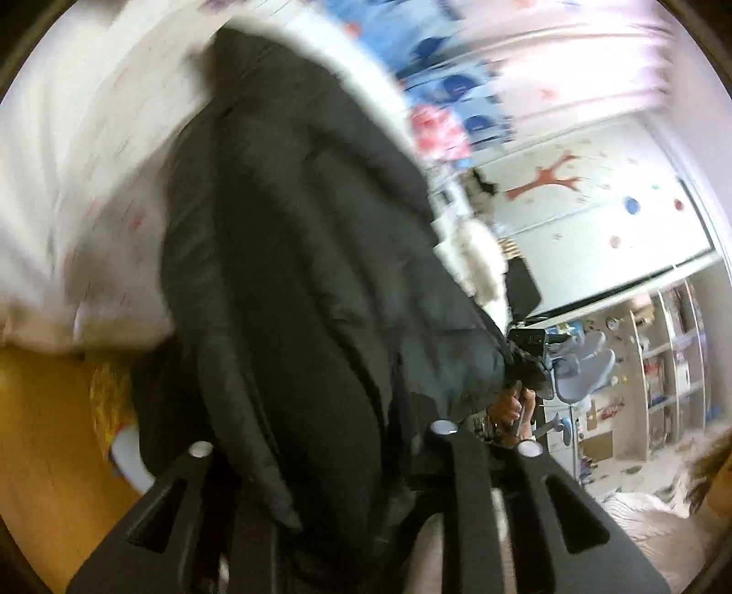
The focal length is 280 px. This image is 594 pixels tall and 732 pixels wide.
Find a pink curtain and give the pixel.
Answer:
(572, 60)

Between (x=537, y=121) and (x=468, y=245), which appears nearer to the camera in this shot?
(x=468, y=245)

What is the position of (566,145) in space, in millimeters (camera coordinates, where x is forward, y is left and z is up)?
(1354, -1461, 1157)

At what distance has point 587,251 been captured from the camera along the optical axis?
52.43 inches

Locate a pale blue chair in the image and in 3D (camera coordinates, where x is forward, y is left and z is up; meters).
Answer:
[586,366], at (0.896, -0.957, -0.250)

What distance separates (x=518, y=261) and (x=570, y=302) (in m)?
0.44

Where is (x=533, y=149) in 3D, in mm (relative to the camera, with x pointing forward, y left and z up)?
(1528, -1256, 1148)

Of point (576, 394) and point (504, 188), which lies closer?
point (576, 394)

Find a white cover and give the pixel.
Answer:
[92,151]

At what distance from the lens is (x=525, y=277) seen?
152.1 cm

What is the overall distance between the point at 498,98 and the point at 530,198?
773 millimetres

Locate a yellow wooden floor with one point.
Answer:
(41, 439)

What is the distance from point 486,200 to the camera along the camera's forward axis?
47.74 inches

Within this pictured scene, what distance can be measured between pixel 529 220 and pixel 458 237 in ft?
3.60

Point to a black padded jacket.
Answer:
(293,256)

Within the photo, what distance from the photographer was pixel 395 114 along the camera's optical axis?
2.976ft

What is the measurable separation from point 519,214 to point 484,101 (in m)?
0.83

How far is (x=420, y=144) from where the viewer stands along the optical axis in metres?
1.03

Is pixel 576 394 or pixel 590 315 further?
pixel 590 315

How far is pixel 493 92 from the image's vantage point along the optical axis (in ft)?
3.34

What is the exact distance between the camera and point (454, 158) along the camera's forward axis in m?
1.14

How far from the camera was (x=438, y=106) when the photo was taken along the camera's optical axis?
1.08 metres
